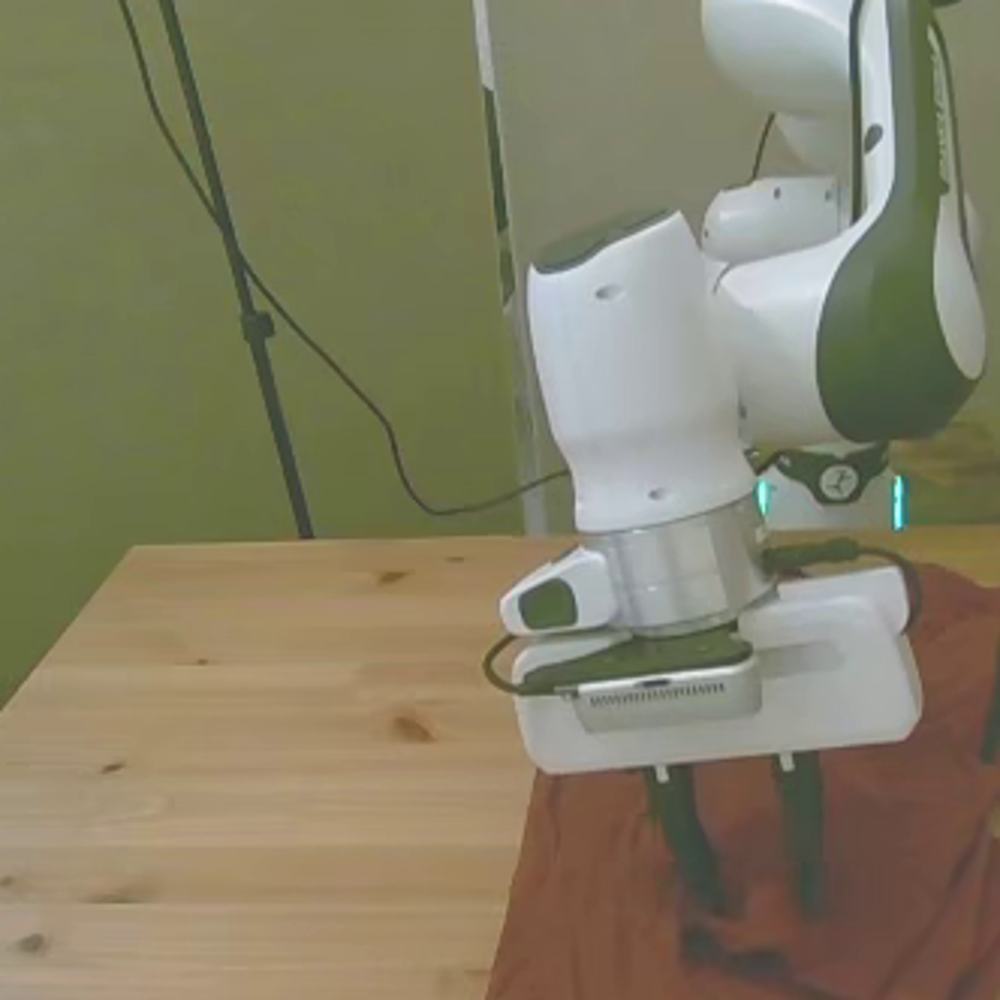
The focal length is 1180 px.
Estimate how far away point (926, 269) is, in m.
0.518
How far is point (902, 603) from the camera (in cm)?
53.8
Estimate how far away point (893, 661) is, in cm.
53.3
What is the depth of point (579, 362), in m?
0.505
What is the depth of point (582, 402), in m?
0.510
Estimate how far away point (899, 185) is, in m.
0.547
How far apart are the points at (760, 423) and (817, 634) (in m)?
0.108
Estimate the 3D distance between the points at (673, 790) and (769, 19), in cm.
40.5
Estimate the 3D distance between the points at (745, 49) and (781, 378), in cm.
21.9
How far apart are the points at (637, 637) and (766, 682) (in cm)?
6.5
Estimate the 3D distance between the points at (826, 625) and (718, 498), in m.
0.076
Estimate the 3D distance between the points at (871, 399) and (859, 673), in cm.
12.3
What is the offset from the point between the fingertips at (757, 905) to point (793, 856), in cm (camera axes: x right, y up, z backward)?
1.6, 3.1, 2.9
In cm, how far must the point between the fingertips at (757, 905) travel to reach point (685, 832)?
5.7
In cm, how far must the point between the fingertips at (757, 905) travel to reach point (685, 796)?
7.1
